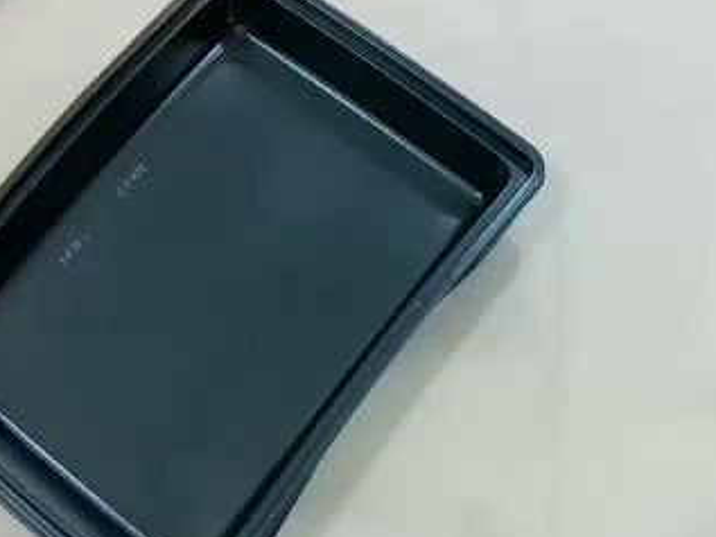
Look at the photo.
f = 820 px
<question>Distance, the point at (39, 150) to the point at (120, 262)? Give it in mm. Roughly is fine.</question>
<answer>49 mm</answer>
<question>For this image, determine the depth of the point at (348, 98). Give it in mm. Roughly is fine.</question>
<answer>291 mm</answer>
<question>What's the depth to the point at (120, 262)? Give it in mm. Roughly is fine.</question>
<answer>273 mm</answer>
